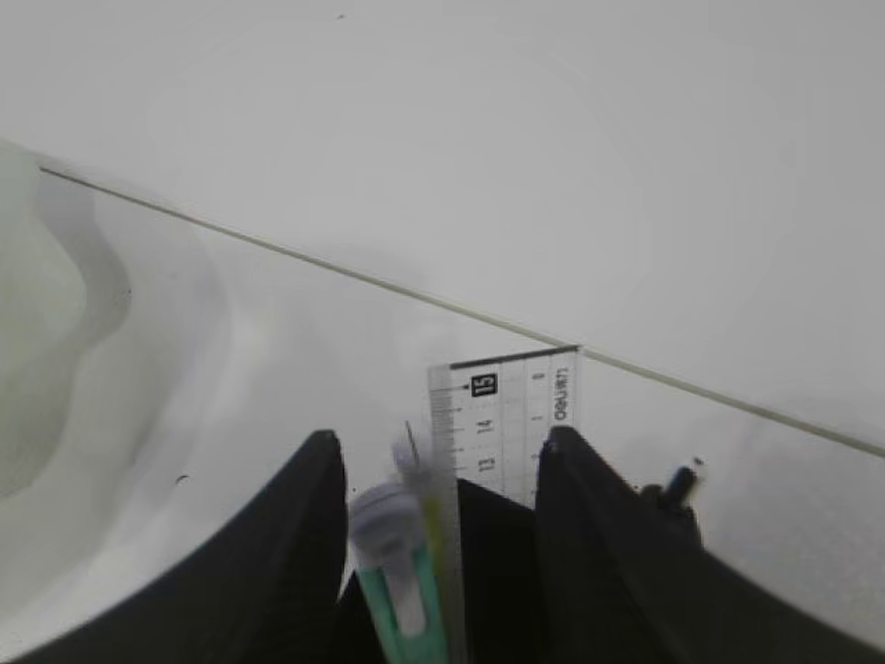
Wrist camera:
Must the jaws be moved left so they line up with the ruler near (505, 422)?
no
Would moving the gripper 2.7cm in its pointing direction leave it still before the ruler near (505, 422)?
no
